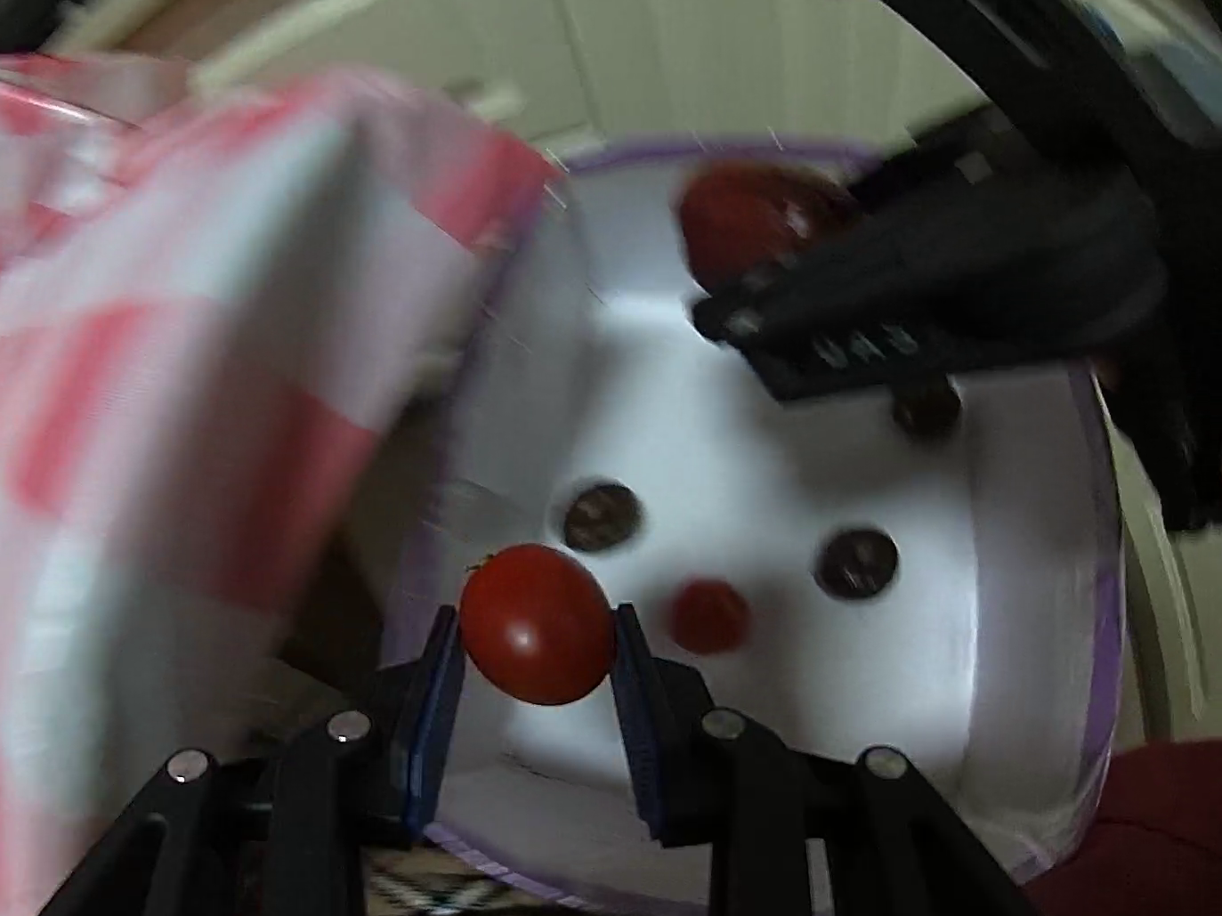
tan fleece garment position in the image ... not found
